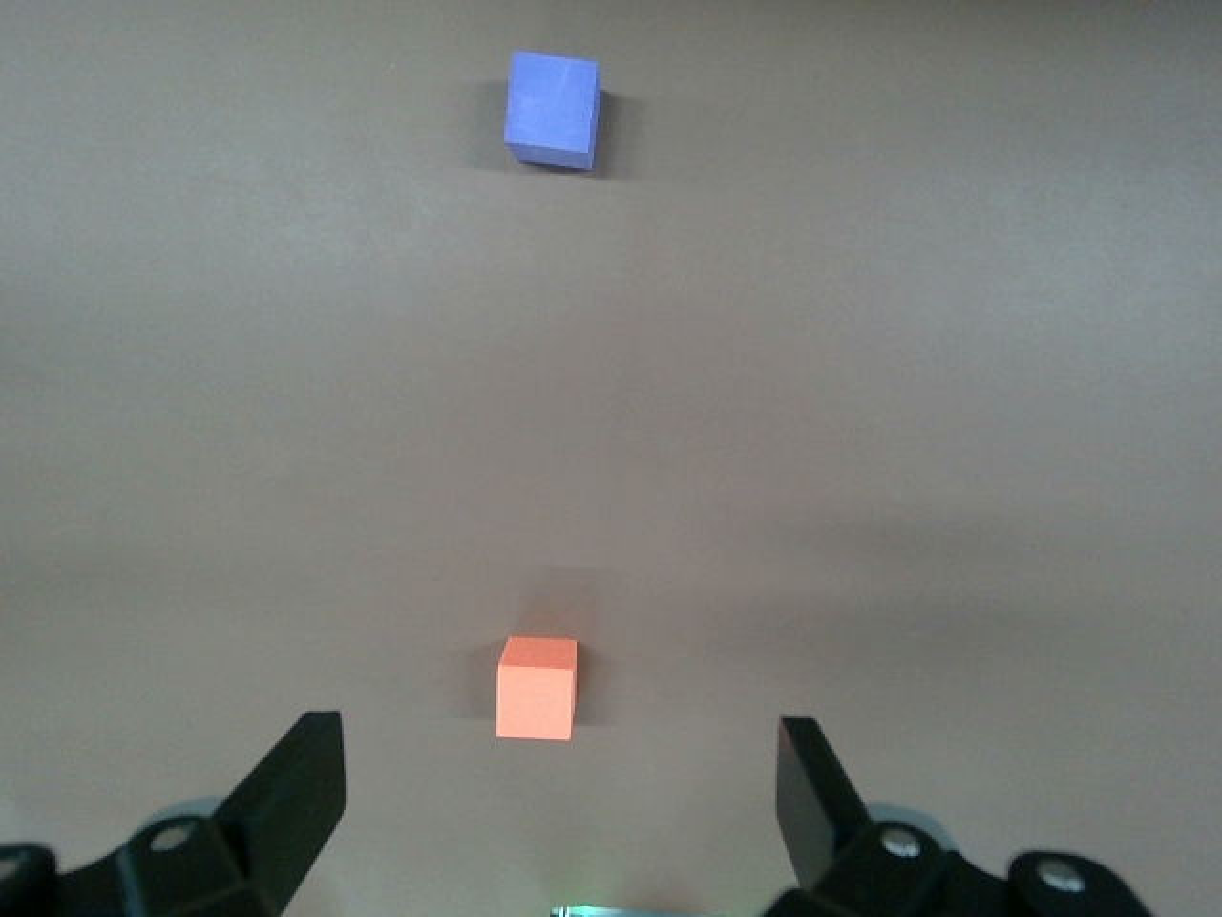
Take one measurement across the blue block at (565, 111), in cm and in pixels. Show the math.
True span ≈ 6.0 cm
Edge pixels: (508, 106), (596, 115)
Span in the image = sqrt((596 - 508)^2 + (115 - 106)^2) = 88 px
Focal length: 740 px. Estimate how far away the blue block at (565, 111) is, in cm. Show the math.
Depth = focal length * true span / span in the image = 740 * 6.0 / 88 = 50.5 cm
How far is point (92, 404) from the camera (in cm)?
60.9
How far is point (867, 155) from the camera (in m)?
0.571
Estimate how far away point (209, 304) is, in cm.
59.3
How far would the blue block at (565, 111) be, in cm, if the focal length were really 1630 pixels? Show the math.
Depth = focal length * true span / span in the image = 1630 * 6.0 / 88 = 111.1 cm
